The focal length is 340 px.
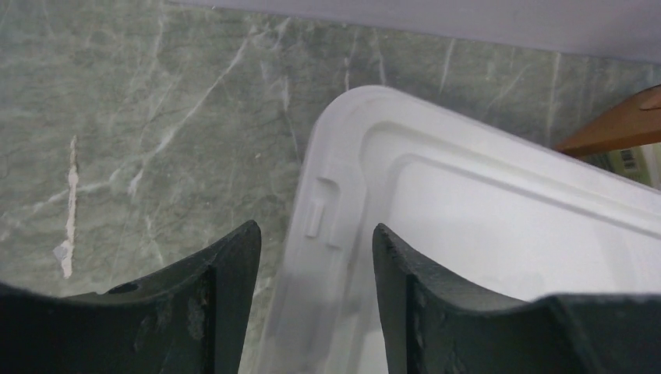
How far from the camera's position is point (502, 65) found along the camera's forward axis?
371mm

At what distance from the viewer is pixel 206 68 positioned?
0.929ft

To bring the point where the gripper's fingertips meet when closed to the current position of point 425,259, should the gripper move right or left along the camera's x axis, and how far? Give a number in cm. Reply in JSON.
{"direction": "right", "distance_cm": 3.5}

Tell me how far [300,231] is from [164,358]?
0.272ft

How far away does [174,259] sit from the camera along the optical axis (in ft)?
0.870

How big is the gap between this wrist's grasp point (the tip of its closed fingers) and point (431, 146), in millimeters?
69

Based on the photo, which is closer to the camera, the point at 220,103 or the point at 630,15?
the point at 220,103

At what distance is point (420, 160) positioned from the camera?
164 millimetres

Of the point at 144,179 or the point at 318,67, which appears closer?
the point at 144,179

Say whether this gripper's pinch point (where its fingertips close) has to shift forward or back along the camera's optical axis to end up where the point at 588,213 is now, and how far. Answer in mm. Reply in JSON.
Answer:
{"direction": "forward", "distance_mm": 34}

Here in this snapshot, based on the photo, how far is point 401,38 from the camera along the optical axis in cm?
33.7

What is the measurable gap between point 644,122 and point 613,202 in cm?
20.0

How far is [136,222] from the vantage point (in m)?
0.260

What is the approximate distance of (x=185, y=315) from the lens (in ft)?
0.239

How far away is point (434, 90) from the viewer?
1.128 ft

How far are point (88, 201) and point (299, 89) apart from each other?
0.192 metres

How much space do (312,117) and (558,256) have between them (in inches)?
8.41

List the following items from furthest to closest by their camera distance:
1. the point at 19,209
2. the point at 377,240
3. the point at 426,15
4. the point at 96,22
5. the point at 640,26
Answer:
the point at 640,26
the point at 426,15
the point at 96,22
the point at 19,209
the point at 377,240

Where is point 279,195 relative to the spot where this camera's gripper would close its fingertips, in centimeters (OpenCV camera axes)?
(-3.7, -1.1, 14.3)

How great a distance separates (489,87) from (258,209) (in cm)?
27.8

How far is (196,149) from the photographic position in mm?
276

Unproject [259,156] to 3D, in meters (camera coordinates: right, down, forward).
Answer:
(-0.060, -0.028, 0.290)

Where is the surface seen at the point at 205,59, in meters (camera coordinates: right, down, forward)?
(-0.105, -0.110, 0.283)

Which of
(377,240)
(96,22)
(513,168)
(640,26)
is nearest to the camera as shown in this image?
(377,240)

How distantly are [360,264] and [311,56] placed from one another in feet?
0.741

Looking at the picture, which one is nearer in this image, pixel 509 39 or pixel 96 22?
pixel 96 22

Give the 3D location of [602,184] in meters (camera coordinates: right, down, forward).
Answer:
(0.150, -0.003, 0.183)
